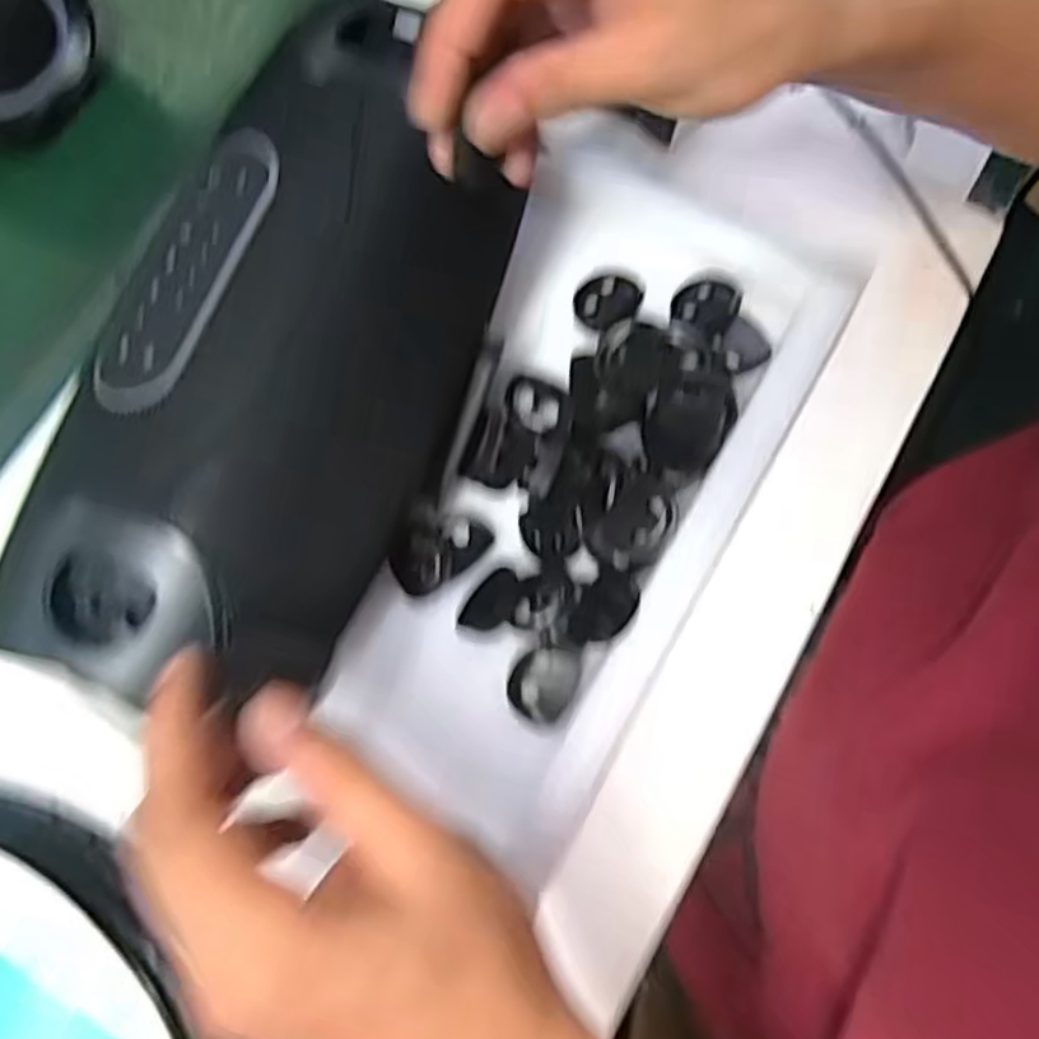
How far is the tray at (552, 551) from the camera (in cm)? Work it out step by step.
Edge pixels: (713, 210), (412, 793)
Actual size ≈ 30.1 cm
Size in pixels = √((713 - 412)² + (793 - 210)²) = 656 px
Focal length ≈ 880 px
Distance from the camera = focal length · actual size / size in pixels = 880 · 30.1 / 656 = 40.4 cm
